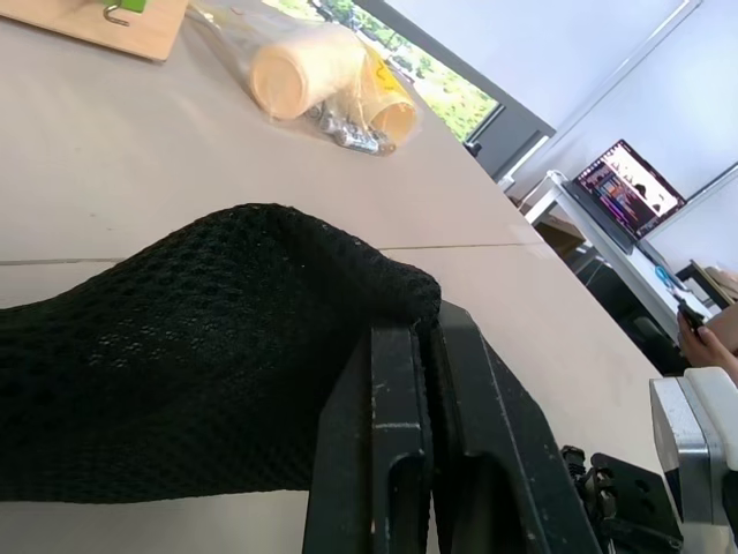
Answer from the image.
farther one between the surface at (248, 53) and the surface at (46, 80): the surface at (248, 53)
the surface at (141, 278) z-depth: 90 mm
range to the surface at (602, 157): 1329 mm
the surface at (90, 81) depth: 234 mm
deeper of the surface at (596, 488) and the surface at (125, 172): the surface at (125, 172)
